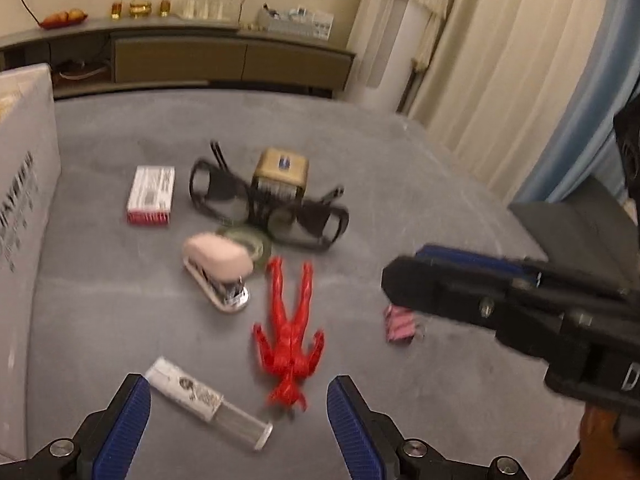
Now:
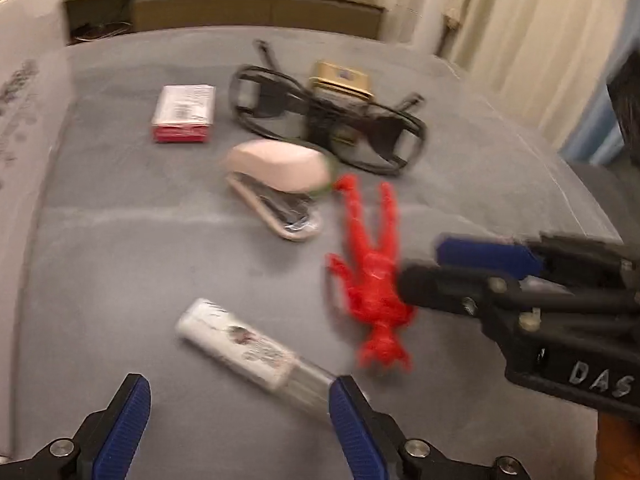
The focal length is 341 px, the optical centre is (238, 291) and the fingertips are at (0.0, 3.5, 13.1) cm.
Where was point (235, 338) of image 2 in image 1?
[184, 385]
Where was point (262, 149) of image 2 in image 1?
[206, 245]
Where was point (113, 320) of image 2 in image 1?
[97, 371]
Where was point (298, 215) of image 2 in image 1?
[233, 293]
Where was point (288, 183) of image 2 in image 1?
[222, 275]
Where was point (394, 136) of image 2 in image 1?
[324, 218]
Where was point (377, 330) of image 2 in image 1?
[284, 381]
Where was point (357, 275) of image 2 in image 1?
[272, 340]
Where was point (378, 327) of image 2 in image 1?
[285, 379]
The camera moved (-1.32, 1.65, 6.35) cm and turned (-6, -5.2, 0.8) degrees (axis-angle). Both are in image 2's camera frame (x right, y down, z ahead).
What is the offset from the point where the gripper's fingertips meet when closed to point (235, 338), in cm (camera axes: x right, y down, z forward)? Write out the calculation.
In image 1: (184, 385)
Lens distortion: too large to triangulate
Estimated depth: about 13.3 cm
Right of the camera = (x - centre x) * depth / focal length = (235 - 238) * 13.3 / 341 = -0.1 cm
Down from the camera = (y - centre y) * depth / focal length = (338 - 291) * 13.3 / 341 = 1.8 cm
From the fingertips = (right, down, depth) - fingertips = (-0.1, 1.8, 13.3) - (0.0, 3.5, 13.1) = (-0.1, -1.7, 0.2) cm
Between the fingers? maybe
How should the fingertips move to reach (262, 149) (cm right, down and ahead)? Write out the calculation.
In image 1: (206, 245)
Lens distortion: too large to triangulate
Estimated depth: about 16.1 cm
Right of the camera: about 1.2 cm
Down from the camera: about -7.2 cm
From the fingertips = (right, down, depth) - fingertips = (1.2, -7.2, 16.1) - (0.0, 3.5, 13.1) = (1.2, -10.7, 3.0) cm
Between the fingers? no
